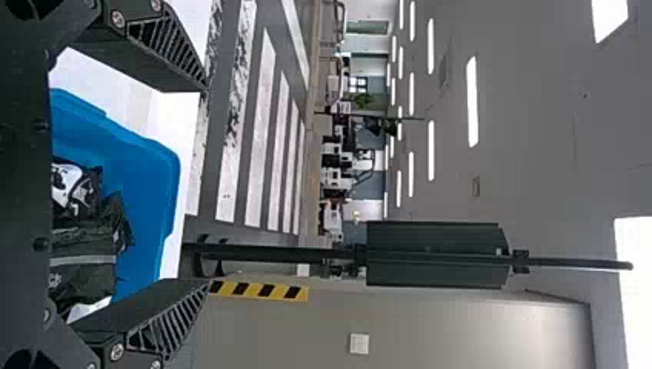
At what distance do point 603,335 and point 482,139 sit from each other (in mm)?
2709

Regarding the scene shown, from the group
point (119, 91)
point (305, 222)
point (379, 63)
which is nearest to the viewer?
point (119, 91)

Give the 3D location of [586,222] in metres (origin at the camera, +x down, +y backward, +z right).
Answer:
(0.272, -2.297, 1.772)

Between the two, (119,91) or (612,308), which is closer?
(119,91)

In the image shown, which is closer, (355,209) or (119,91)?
(119,91)

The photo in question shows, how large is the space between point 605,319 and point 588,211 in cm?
69.4

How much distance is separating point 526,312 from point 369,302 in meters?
1.041

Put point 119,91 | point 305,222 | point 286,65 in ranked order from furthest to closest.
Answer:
point 305,222 > point 286,65 > point 119,91

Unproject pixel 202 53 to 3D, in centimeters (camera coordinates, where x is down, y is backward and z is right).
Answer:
(-28.3, -72.3, -28.1)

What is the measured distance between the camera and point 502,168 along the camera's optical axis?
368.7 centimetres

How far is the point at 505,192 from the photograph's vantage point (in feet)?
11.723

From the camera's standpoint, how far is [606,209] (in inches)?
83.46

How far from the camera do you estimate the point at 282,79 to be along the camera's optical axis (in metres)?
4.656

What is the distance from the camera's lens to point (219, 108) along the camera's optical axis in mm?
2640

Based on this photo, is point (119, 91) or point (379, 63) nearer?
point (119, 91)

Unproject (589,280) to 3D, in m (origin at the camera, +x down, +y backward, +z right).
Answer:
(0.658, -2.230, 1.741)

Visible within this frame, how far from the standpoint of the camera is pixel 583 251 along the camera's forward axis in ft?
7.608

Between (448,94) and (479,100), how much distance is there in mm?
1628

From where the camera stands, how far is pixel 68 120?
0.334 metres

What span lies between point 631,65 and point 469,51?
123.46 inches

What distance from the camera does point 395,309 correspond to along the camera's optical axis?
228.5 cm

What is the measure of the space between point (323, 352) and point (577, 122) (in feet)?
8.121

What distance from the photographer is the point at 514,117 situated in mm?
3436
